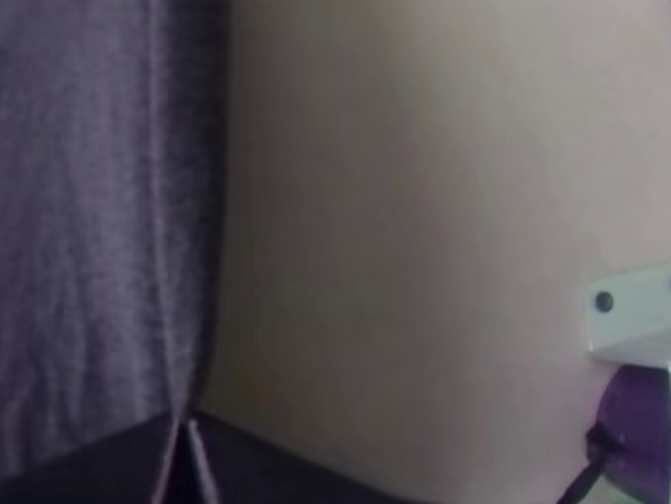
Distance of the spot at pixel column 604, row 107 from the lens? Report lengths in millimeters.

204 millimeters

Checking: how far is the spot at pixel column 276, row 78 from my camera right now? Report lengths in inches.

7.9 inches

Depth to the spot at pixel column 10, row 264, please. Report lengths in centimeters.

18.7 centimeters

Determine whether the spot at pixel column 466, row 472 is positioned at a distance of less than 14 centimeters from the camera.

no

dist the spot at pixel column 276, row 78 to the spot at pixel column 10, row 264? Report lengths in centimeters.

12.5 centimeters

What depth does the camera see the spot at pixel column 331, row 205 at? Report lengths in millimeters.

195 millimeters

